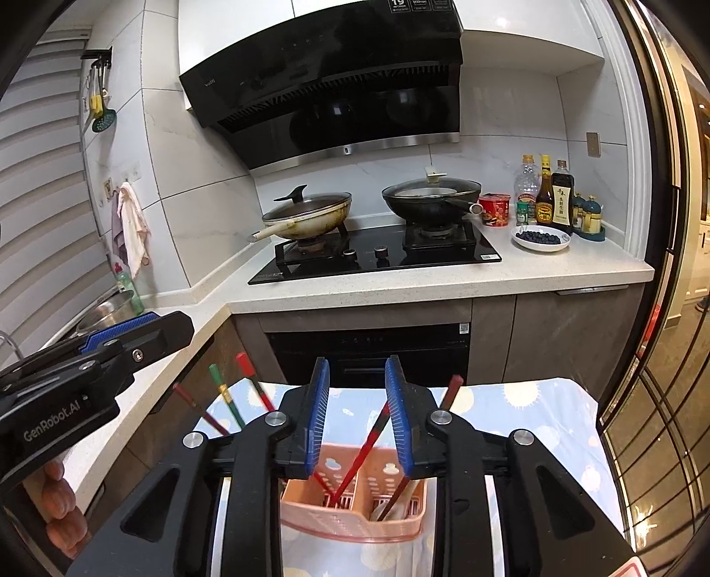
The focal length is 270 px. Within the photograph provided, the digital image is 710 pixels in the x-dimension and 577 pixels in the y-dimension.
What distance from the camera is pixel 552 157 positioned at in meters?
0.850

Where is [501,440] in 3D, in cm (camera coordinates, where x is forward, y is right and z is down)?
(7.0, 4.6, 4.5)

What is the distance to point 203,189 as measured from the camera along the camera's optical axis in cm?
81.9

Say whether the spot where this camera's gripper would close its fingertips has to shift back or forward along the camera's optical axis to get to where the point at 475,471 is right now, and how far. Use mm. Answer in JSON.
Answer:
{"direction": "back", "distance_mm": 74}

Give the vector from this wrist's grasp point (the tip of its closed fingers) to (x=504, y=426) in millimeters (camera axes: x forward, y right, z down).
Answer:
(202, 216, 151)

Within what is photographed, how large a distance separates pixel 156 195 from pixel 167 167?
4.12 inches

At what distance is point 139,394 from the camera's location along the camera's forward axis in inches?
16.69

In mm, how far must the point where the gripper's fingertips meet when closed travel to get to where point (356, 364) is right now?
692

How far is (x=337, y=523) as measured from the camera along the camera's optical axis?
0.616 feet

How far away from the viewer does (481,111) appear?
84.0cm

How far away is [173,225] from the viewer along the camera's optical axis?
2.265 feet

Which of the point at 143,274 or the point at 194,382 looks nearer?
the point at 194,382

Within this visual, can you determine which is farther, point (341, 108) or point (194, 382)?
point (341, 108)

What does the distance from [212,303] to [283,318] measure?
24.3 centimetres

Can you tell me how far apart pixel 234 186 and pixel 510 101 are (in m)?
1.212

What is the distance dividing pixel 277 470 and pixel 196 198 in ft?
3.201

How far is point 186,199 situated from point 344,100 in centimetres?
63.6

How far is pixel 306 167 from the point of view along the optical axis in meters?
1.084

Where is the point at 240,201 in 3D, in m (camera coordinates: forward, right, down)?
(1.041, -0.492, -0.410)

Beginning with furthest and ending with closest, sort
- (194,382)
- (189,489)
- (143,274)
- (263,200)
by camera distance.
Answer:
(263,200) > (143,274) > (194,382) > (189,489)

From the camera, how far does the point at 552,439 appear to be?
0.284 metres

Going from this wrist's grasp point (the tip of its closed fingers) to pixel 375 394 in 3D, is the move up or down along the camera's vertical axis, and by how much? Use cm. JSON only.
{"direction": "down", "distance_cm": 11.9}

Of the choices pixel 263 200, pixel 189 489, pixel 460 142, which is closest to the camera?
pixel 189 489

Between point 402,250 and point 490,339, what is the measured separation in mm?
371

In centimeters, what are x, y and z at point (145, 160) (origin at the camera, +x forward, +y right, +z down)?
(56.9, -64.0, -42.0)

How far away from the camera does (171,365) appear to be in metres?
0.520
